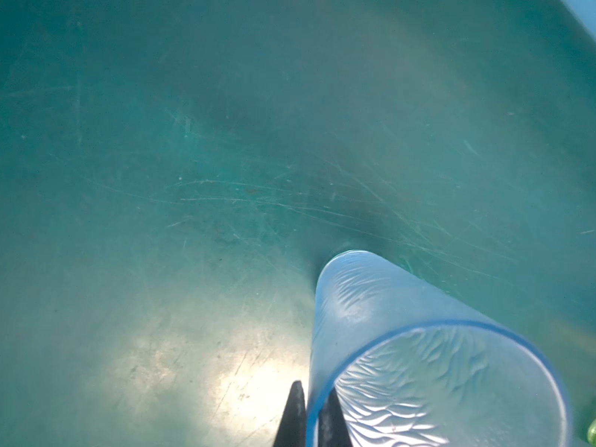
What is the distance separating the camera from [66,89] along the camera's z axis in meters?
0.17

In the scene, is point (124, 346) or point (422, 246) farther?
point (422, 246)

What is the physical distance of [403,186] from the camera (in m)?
0.21

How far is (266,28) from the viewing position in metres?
0.18

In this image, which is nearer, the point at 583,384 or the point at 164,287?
the point at 164,287

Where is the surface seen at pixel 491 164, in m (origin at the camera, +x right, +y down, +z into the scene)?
(0.178, -0.050, 0.227)

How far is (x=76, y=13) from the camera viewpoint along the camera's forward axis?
0.541 ft

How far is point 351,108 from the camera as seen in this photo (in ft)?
0.65

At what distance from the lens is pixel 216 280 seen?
192 mm

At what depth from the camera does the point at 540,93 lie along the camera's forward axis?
0.23 meters

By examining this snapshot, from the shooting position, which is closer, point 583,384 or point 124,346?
point 124,346

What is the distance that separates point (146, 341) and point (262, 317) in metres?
0.09

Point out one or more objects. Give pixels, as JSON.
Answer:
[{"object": "tall pale blue glass", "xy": [401, 329]}]

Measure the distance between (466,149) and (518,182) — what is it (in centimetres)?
6.8

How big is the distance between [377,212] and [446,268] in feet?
0.29

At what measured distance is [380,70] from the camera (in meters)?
0.20

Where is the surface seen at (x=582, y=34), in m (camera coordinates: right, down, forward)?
(0.257, -0.159, 0.232)

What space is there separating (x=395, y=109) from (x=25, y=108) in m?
0.24
